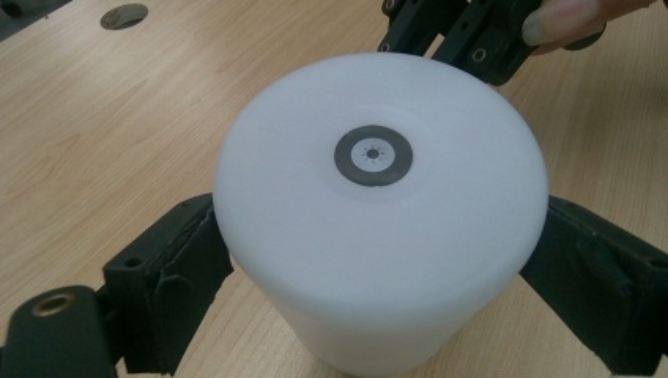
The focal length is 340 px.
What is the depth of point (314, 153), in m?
0.075
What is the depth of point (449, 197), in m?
0.067
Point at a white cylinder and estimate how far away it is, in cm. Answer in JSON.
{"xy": [382, 189], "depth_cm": 6.8}
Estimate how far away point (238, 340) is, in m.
0.177
